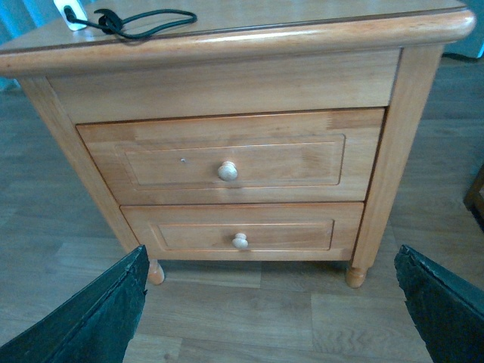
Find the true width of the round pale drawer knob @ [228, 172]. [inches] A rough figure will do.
1 inch.
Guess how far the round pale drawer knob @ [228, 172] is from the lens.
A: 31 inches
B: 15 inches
B: 15 inches
